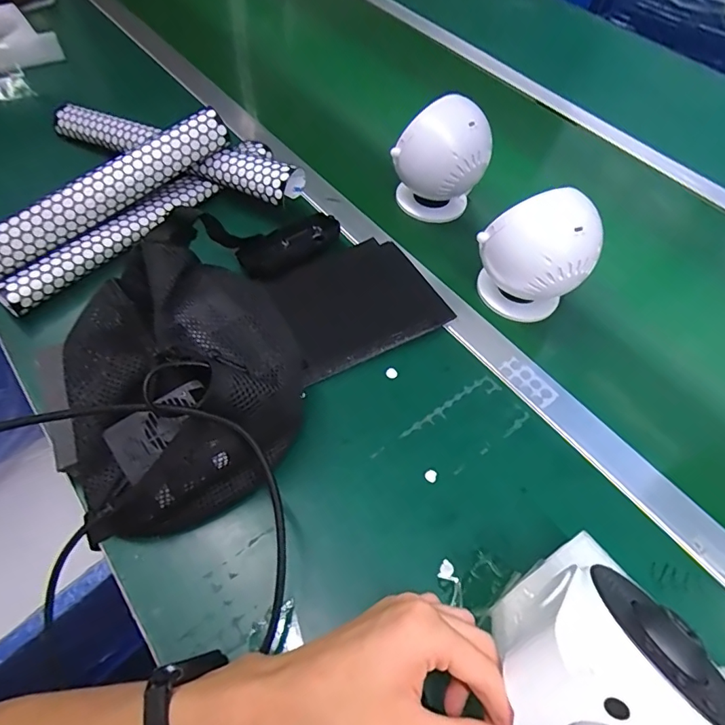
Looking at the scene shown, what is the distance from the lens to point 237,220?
1.681 feet

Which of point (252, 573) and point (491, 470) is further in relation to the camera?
point (491, 470)

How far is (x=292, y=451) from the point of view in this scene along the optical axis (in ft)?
1.295

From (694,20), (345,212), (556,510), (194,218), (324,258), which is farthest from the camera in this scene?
(694,20)

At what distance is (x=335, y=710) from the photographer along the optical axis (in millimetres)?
228

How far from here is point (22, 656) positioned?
452 mm

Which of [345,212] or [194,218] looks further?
[345,212]

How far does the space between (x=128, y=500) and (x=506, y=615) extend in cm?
26.8

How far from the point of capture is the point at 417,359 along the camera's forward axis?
0.464 meters

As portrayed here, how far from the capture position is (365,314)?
1.536 feet

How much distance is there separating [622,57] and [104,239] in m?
1.028

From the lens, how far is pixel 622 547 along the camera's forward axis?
1.240ft

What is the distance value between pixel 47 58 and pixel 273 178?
43.5 centimetres

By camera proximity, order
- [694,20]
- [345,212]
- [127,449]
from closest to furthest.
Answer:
[127,449] → [345,212] → [694,20]

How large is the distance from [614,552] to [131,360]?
0.401 metres

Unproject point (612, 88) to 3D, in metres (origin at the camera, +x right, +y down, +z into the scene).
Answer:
(0.514, -0.563, 1.008)

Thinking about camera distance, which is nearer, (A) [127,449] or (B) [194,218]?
(A) [127,449]

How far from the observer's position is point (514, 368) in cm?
46.8

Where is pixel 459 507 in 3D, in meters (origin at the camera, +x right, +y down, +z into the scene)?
(0.077, 0.115, 0.388)

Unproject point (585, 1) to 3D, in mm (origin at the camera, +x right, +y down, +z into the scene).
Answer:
(694, -1122, 1525)

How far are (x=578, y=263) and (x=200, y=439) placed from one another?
346mm

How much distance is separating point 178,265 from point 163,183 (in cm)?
16.4

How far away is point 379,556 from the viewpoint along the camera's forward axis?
14.54 inches
